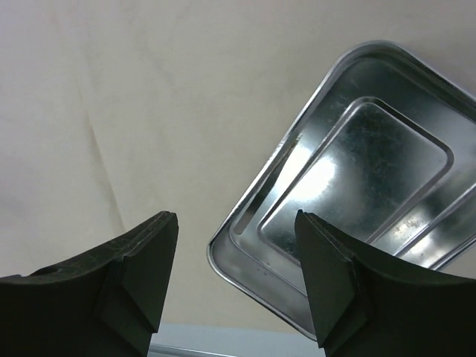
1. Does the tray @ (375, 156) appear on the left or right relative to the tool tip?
right
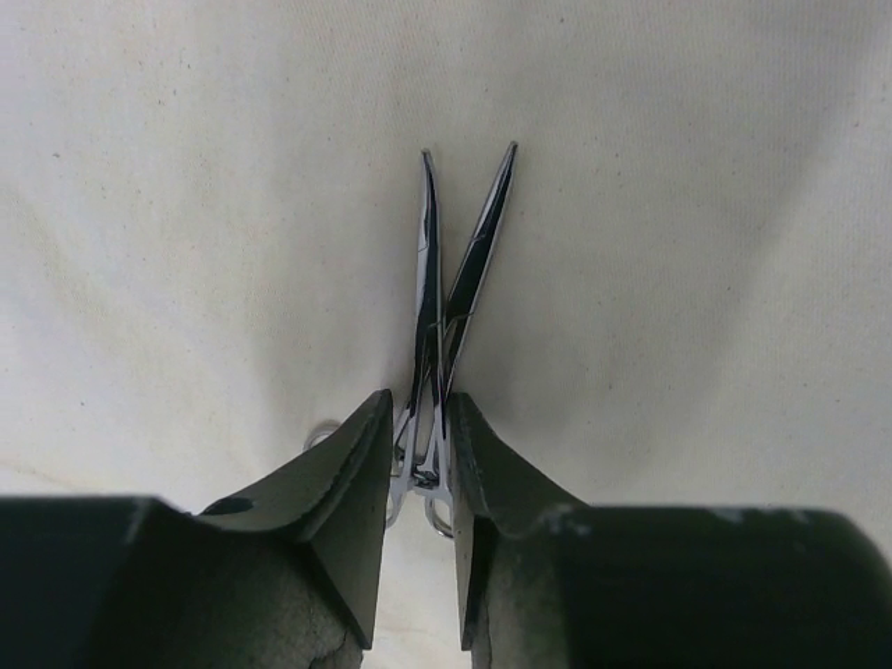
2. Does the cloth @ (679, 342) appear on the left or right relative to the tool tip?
right
